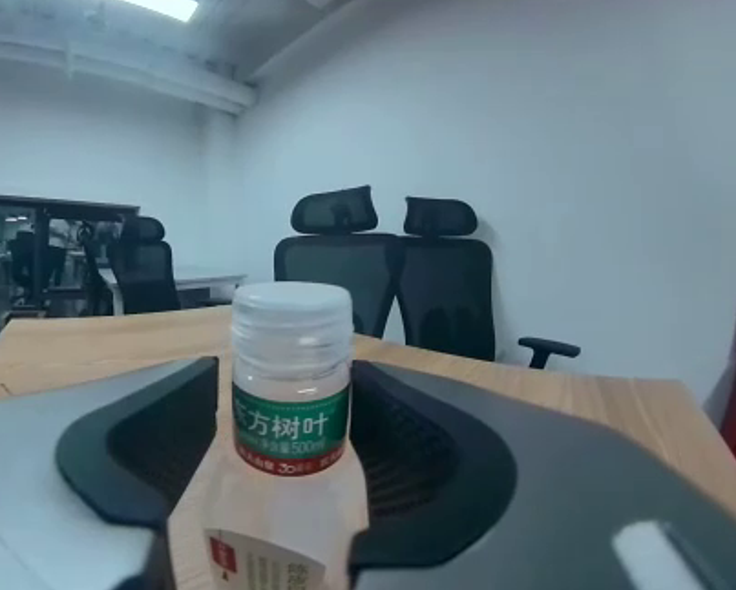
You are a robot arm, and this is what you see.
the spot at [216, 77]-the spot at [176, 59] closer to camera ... the spot at [176, 59]
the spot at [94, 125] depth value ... 118.7 centimetres
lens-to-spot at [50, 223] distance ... 118.4 centimetres
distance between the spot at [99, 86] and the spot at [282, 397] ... 282.8 centimetres
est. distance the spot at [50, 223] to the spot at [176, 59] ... 168.2 centimetres
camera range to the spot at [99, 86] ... 110.5 centimetres
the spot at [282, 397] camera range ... 8.7 centimetres
